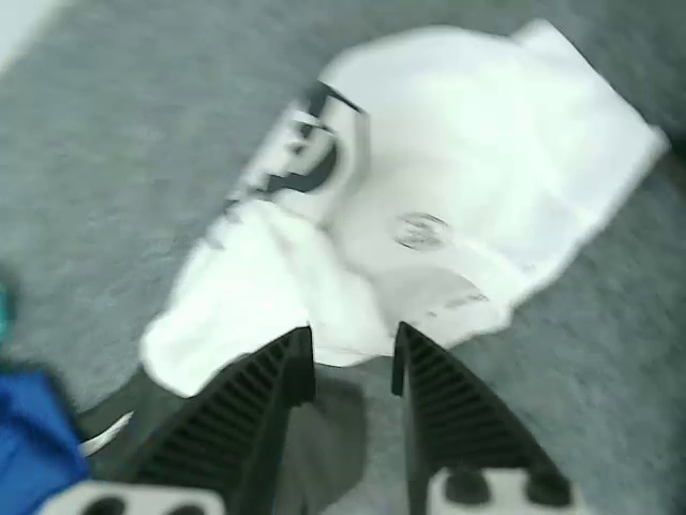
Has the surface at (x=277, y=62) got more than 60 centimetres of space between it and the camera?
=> no
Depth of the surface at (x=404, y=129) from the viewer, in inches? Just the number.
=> 11.7
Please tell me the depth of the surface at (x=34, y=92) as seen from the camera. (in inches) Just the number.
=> 14.8
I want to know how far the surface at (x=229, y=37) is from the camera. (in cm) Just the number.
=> 35.1
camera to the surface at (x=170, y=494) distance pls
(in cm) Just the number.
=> 7.3
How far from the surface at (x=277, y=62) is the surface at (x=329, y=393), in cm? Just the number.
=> 22.8
